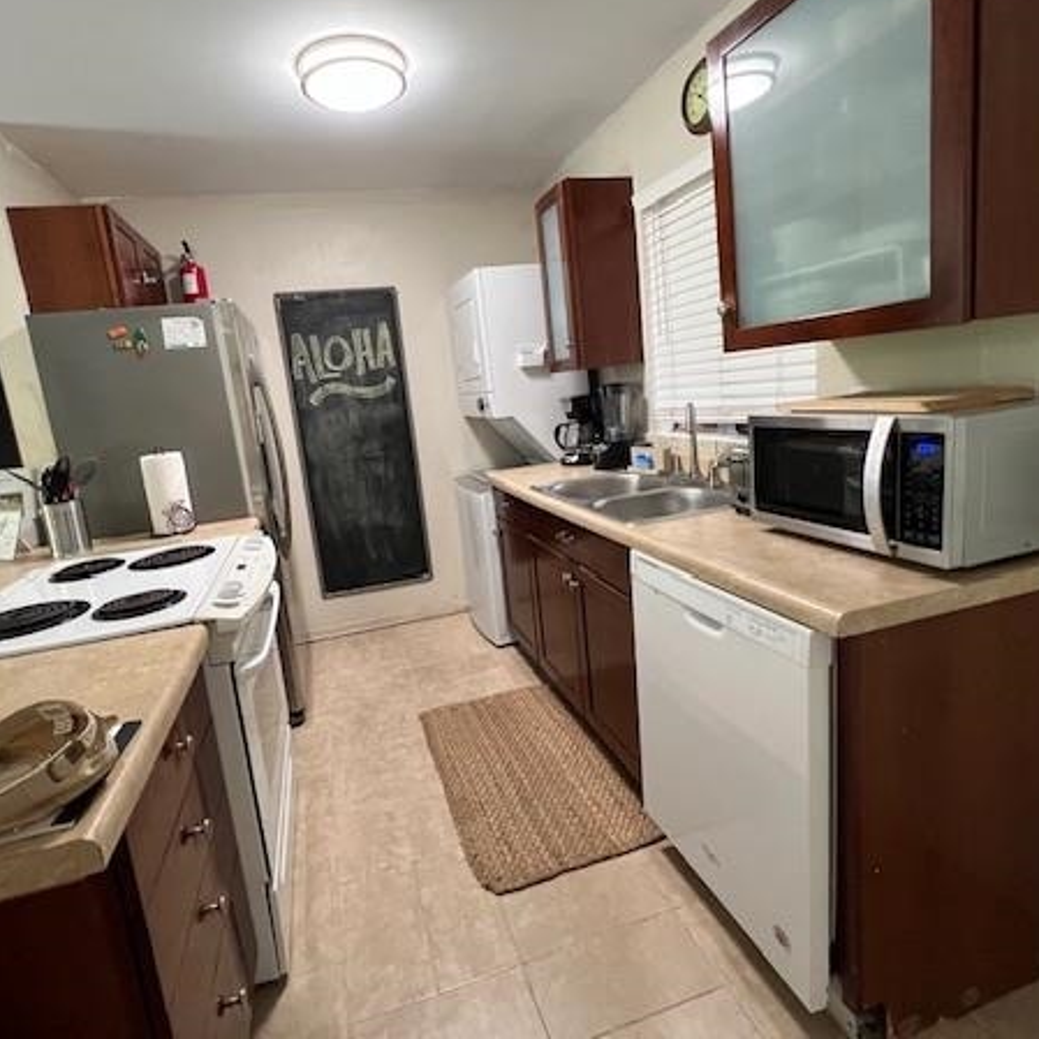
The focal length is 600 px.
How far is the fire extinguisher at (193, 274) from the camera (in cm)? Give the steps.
Edge pixels: (184, 239), (196, 302)
Physical size ≈ 29.0 cm
Size in pixels = √((196 − 184)² + (302 − 239)²) = 64 px
Depth = focal length × physical size / size in pixels = 600 × 29.0 / 64 = 271.9 cm
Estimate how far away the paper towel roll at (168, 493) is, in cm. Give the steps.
Edge pixels: (159, 452), (176, 535)
Physical size ≈ 29.5 cm
Size in pixels = √((176 − 159)² + (535 − 452)²) = 85 px
Depth = focal length × physical size / size in pixels = 600 × 29.5 / 85 = 208.2 cm
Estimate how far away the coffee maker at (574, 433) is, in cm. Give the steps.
Edge pixels: (578, 394), (577, 464)
Physical size ≈ 34.7 cm
Size in pixels = √((578 − 577)² + (464 − 394)²) = 70 px
Depth = focal length × physical size / size in pixels = 600 × 34.7 / 70 = 297.4 cm
